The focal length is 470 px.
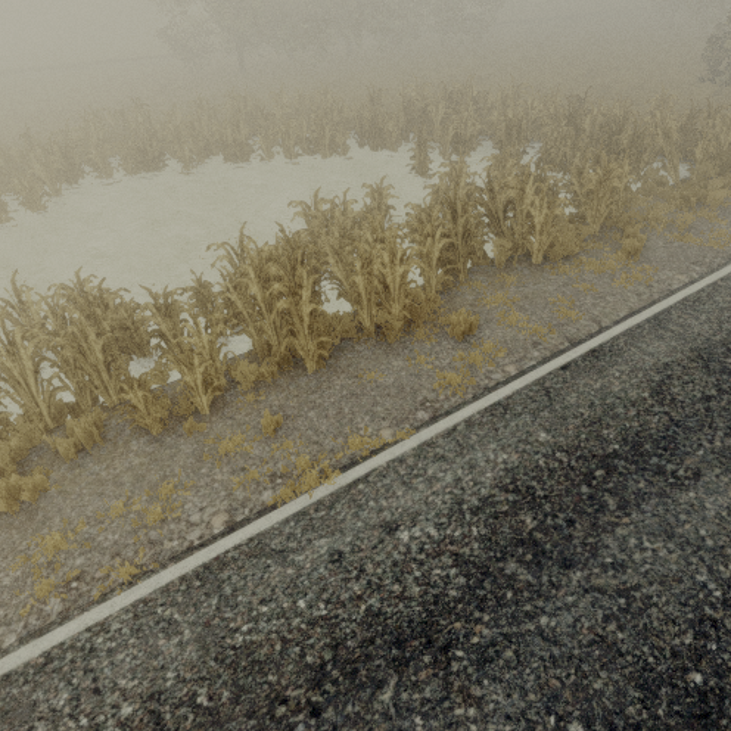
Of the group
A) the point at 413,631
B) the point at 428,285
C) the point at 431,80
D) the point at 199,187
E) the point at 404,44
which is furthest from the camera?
the point at 404,44

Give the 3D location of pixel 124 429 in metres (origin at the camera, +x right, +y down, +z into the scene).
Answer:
(-3.48, 0.89, 6.98)

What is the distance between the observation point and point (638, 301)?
8.60m

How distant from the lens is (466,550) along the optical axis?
505 cm

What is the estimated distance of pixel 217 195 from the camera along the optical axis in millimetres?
16408

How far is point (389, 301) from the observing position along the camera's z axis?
8.89m

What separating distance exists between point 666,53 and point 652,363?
3464 cm

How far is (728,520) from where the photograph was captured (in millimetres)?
5069

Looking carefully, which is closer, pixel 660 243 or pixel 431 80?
pixel 660 243

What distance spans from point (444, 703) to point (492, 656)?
562mm

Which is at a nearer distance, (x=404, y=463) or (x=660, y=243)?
(x=404, y=463)

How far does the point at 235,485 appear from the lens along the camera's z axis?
6.13 metres

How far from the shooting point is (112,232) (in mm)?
14431

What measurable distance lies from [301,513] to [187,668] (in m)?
1.72

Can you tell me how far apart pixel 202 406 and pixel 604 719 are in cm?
569

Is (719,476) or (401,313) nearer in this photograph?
(719,476)

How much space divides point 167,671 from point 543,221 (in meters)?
8.92

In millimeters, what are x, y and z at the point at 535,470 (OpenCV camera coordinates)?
(2037, 1232, 5738)

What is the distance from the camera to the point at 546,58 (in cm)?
3065

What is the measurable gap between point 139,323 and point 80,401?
1.49m

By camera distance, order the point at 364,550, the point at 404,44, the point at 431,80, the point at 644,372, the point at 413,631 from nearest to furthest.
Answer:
the point at 413,631, the point at 364,550, the point at 644,372, the point at 431,80, the point at 404,44

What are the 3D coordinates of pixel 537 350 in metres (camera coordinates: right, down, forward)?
(2.84, -0.28, 7.75)

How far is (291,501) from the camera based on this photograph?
18.8 feet
